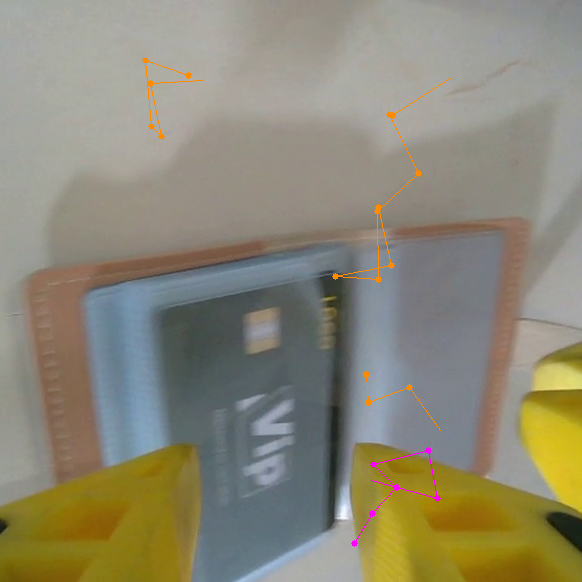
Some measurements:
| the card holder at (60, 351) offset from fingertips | left by 4.7cm, up by 1.5cm and forward by 1.8cm |
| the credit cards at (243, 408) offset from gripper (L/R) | left by 0.8cm |
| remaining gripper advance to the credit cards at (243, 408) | 2.8cm |
